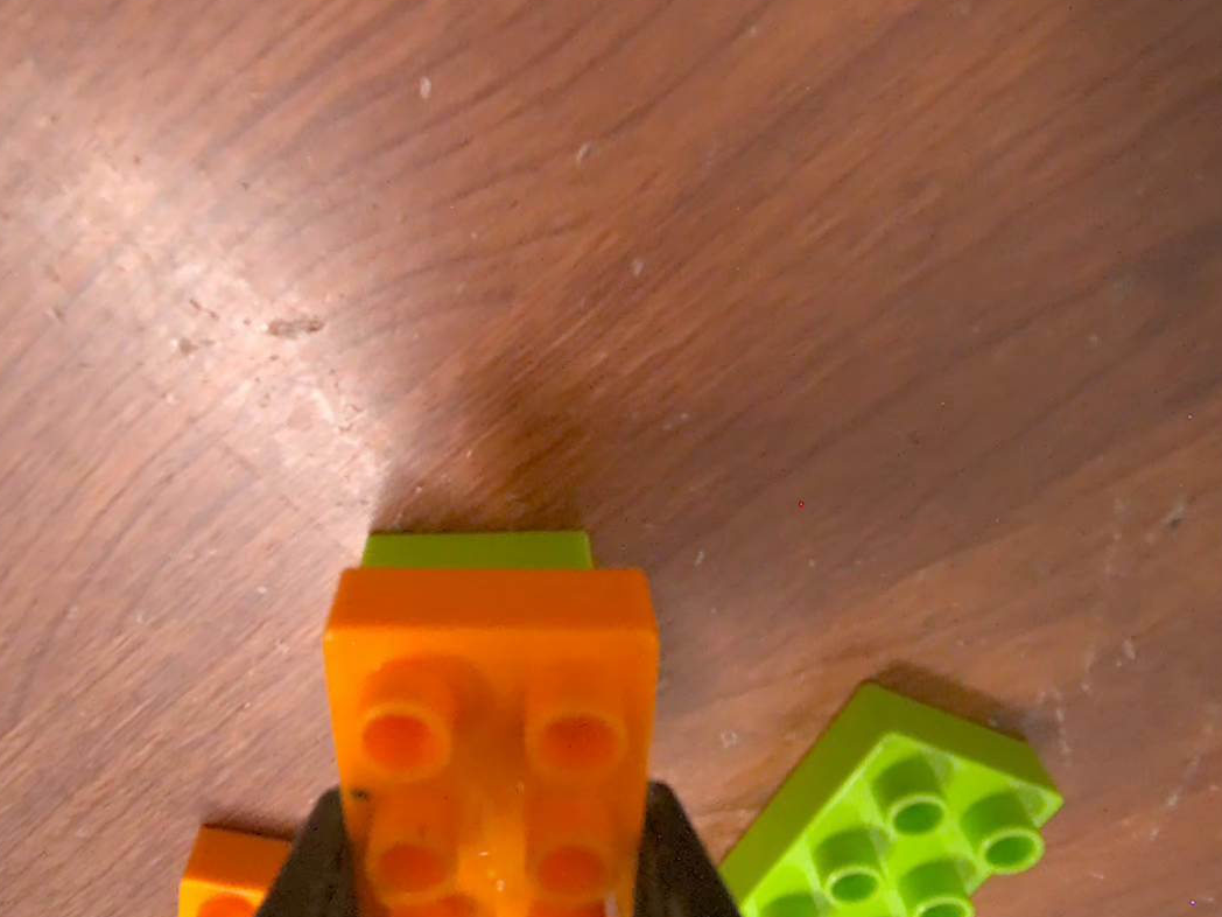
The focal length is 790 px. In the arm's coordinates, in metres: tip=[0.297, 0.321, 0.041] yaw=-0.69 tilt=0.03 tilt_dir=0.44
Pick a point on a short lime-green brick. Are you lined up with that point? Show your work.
Short lime-green brick: pixel (475, 546)
Going straight down, the gripper lands at: (514, 838)
Gap right in the image ≈ -0.005 m
Gap up in the image ≈ 0.022 m
Image right, in the arm's axes = (cos(yaw), sin(yaw)) = (cos(-0.69), sin(-0.69)) = (0.771, -0.637)
Image up, in the arm's axes = (-sin(yaw), cos(yaw)) = (0.637, 0.771)
Move = gap right × image right + gap up × image up = -0.005 × (0.771, -0.637) + 0.022 × (0.637, 0.771) = (0.010, 0.020) m
Goal = tip + move = (0.297, 0.321) + (0.010, 0.020) = (0.307, 0.341) m
Distance to move = √(0.010² + 0.020²) = 0.022 m
Lined up (within 0.02 m)? 0.022 ≥ 0.02, so no
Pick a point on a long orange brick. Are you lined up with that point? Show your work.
Long orange brick: pixel (490, 658)
Going straight down, the gripper lands at: (514, 838)
Gap right in the image ≈ -0.003 m
Gap up in the image ≈ 0.030 m
Image right, in the arm's axes = (cos(yaw), sin(yaw)) = (cos(-0.69), sin(-0.69)) = (0.771, -0.637)
Image up, in the arm's axes = (-sin(yaw), cos(yaw)) = (0.637, 0.771)
Move = gap right × image right + gap up × image up = -0.003 × (0.771, -0.637) + 0.030 × (0.637, 0.771) = (0.017, 0.025) m
Goal = tip + move = (0.297, 0.321) + (0.017, 0.025) = (0.314, 0.346) m
Distance to move = √(0.017² + 0.025²) = 0.030 m
Lined up (within 0.02 m)? 0.030 ≥ 0.02, so no
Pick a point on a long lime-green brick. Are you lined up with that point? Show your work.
Long lime-green brick: pixel (894, 856)
Going straight down, the gripper lands at: (514, 838)
Gap right in the image ≈ 0.060 m
Gap up in the image ≈ -0.027 m
Image right, in the arm's axes = (cos(yaw), sin(yaw)) = (cos(-0.69), sin(-0.69)) = (0.771, -0.637)
Image up, in the arm's axes = (-sin(yaw), cos(yaw)) = (0.637, 0.771)
Move = gap right × image right + gap up × image up = 0.060 × (0.771, -0.637) + (-0.027) × (0.637, 0.771) = (0.029, -0.059) m
Goal = tip + move = (0.297, 0.321) + (0.029, -0.059) = (0.326, 0.262) m
Distance to move = √(0.029² + (-0.059)²) = 0.066 m
Lined up (within 0.02 m)? 0.066 ≥ 0.02, so no
